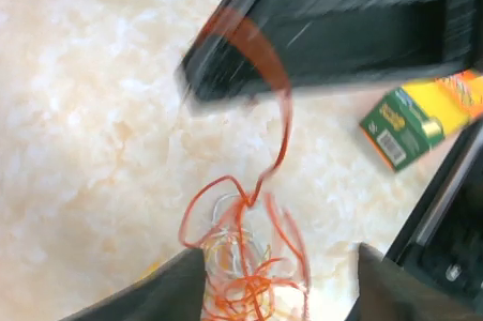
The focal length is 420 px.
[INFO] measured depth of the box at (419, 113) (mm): 411
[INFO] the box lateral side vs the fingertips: right
